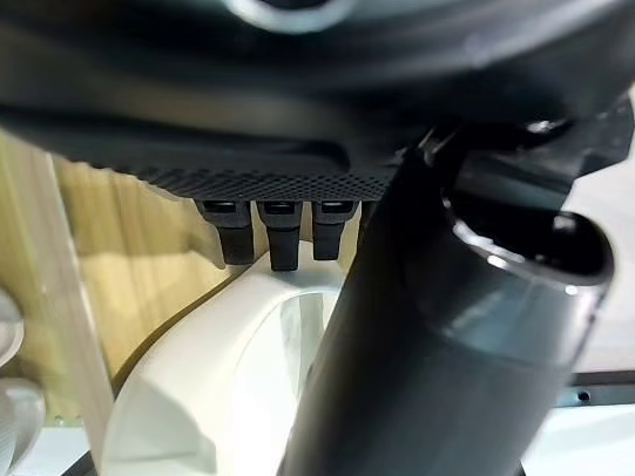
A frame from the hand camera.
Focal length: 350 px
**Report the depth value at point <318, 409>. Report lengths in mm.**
About 80 millimetres

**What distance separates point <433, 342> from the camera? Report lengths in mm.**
About 61 millimetres

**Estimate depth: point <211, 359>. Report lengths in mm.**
About 170 millimetres

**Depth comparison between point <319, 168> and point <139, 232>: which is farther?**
Point <139, 232>

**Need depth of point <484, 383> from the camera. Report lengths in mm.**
About 61 millimetres

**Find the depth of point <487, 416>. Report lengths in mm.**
About 64 millimetres

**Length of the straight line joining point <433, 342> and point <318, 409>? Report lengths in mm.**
About 34 millimetres

